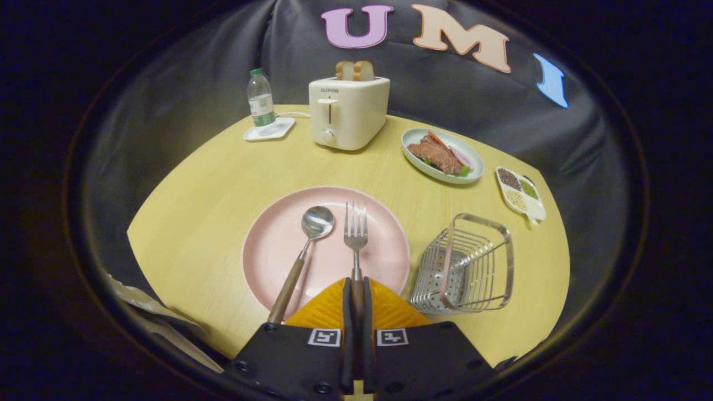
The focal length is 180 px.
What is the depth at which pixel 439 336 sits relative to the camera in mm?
52

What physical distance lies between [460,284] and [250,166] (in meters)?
0.464

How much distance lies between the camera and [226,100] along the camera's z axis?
1.979 ft

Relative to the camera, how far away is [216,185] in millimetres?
318

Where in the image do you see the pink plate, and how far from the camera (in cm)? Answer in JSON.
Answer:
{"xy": [267, 245], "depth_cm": 22.4}

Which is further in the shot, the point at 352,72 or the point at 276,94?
the point at 276,94

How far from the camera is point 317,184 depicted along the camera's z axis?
32.0 cm

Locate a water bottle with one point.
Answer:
(260, 104)

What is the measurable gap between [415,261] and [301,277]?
0.507 ft

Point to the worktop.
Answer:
(194, 212)

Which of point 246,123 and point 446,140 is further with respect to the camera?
point 246,123

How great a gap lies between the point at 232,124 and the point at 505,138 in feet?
4.094

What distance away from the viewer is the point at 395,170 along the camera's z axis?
1.149 ft

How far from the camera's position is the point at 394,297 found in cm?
10.3

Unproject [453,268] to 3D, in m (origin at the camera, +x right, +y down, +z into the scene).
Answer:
(0.132, 0.104, 0.208)

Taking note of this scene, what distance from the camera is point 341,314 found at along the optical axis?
0.085 m

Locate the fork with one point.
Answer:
(356, 231)

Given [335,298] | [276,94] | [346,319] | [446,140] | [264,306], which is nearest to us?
[346,319]

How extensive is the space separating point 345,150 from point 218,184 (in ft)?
0.971

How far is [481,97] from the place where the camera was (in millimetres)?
415

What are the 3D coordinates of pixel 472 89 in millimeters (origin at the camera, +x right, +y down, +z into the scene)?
(389, -442, 413)

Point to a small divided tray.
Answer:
(520,192)
